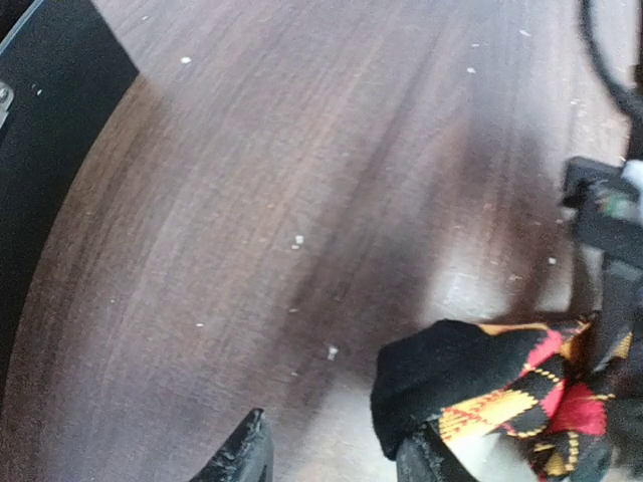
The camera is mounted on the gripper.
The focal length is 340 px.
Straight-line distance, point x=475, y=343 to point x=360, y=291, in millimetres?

52 millimetres

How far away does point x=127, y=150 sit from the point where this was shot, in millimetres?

138 millimetres

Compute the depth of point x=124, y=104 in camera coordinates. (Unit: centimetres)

14.1 centimetres

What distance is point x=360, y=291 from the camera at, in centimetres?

13.8 centimetres

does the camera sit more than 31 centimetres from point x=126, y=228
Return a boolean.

false

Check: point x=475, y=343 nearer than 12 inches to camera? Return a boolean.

true

